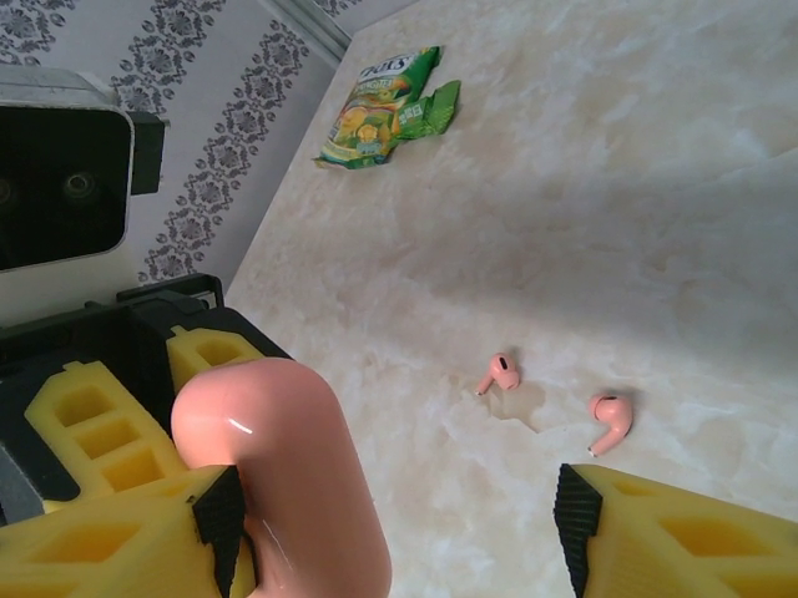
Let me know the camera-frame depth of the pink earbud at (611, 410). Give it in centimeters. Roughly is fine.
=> roughly 24 cm
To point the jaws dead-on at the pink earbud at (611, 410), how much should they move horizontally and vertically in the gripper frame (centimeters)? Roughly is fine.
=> 10 cm to the right, 8 cm down
